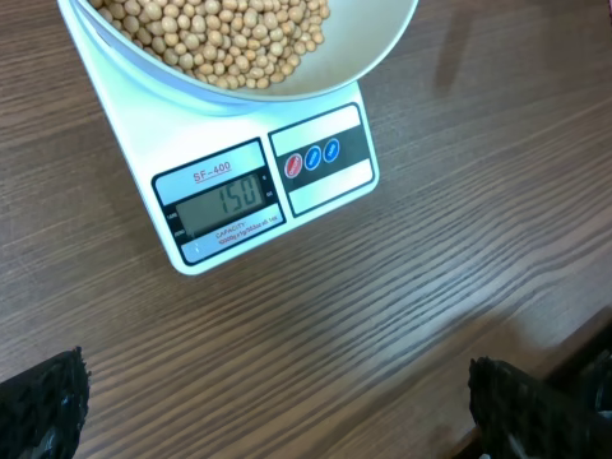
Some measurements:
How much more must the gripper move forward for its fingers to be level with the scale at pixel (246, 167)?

164 millimeters

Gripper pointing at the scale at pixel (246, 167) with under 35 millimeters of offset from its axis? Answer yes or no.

yes

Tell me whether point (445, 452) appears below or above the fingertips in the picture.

below

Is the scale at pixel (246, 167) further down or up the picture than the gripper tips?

up

